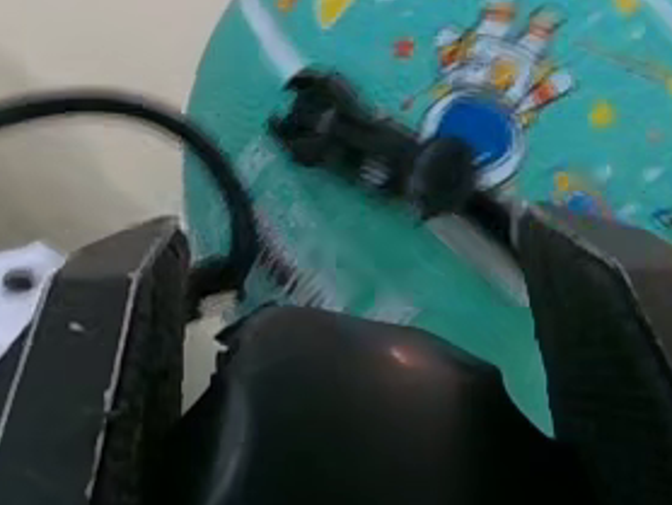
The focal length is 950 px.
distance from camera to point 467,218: 0.187 m
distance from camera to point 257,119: 0.226 m
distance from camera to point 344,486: 0.072 m
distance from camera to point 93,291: 0.076 m
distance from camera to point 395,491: 0.073 m
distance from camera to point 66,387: 0.067 m
